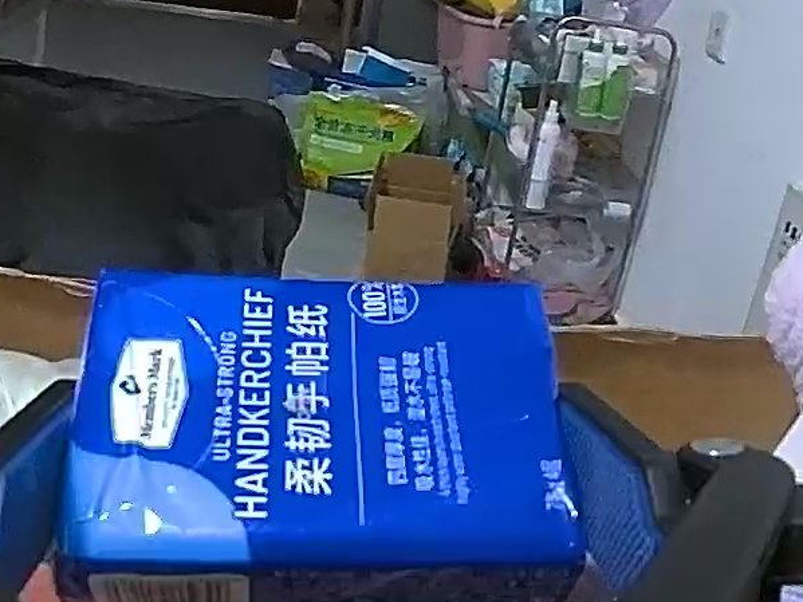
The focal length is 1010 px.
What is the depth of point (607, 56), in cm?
171.7
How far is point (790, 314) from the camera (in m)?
0.20
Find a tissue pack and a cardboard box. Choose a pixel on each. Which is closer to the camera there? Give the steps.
Tissue pack: at (272, 448), depth: about 13.0 cm
Cardboard box: at (413, 200), depth: about 199.5 cm
Comparison: 13.0 < 199.5
Closer: tissue pack
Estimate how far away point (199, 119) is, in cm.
108.1
